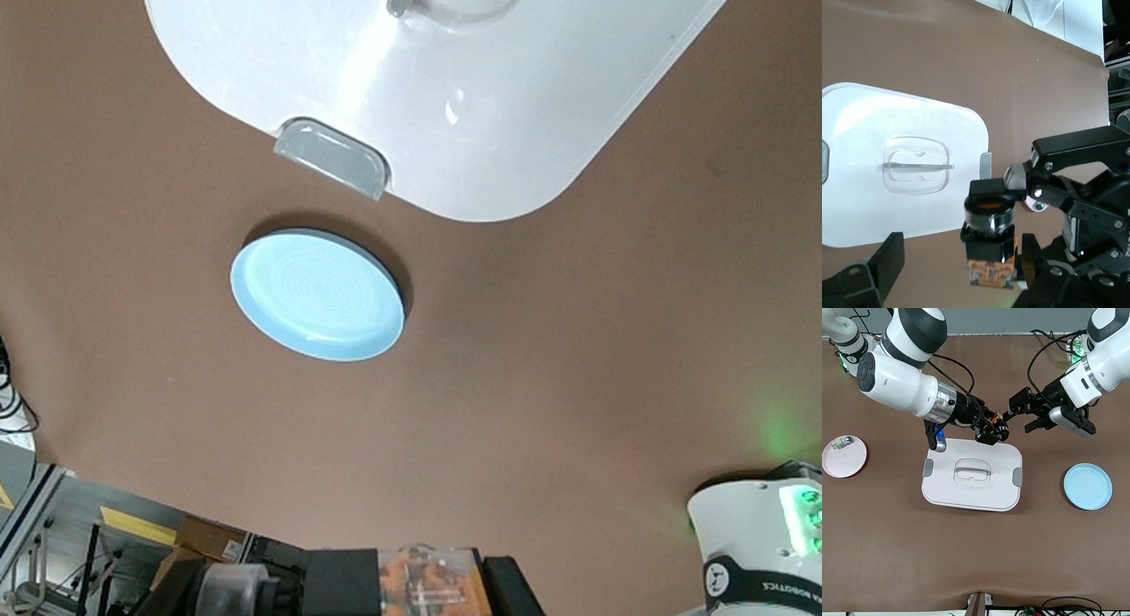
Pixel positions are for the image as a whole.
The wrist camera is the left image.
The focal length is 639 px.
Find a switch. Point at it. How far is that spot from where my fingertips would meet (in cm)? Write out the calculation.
Where the fingertips would meet: pixel (344, 580), depth ≈ 16.4 cm
Switch: pixel (408, 609), depth ≈ 13.7 cm
Ahead = object depth − fingertip depth = 13.7 − 16.4 = -2.7 cm
Right of the fingertips ≈ 1.6 cm
Down from the fingertips ≈ -0.3 cm
Total distance = √(ahead² + right² + down²) = √((-2.7)² + 1.6² + (-0.3)²) = 3.2 cm
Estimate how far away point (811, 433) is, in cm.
68.4
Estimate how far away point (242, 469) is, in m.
1.083
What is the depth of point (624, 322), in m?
0.621
